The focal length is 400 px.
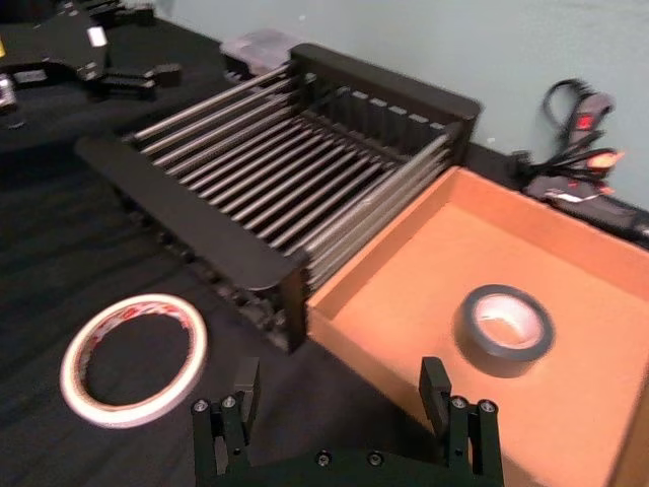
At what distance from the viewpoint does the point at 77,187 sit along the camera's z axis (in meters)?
0.406

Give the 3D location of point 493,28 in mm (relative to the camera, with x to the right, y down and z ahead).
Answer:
(160, -212, 380)

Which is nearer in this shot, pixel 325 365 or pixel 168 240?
pixel 325 365

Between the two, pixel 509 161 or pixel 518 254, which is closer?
pixel 518 254

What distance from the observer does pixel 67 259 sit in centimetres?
33.9

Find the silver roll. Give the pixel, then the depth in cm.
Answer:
(502, 328), 29.1 cm

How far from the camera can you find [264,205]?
36.9 centimetres

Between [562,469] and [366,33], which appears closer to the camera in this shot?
[562,469]

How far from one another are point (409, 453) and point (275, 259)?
0.455 feet

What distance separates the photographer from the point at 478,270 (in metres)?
0.329

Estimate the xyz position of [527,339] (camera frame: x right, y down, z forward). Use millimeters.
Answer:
(138, 62, 272)

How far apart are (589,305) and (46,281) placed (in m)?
0.432

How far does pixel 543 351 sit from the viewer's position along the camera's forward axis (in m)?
0.245

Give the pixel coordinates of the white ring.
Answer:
(133, 359)

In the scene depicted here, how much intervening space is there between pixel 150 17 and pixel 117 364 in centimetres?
31.1

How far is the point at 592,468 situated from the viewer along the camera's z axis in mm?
229

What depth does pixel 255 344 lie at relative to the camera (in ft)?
0.930

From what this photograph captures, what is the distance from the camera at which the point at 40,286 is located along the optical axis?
31.9 centimetres

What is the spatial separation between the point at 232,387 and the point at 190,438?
0.127 ft
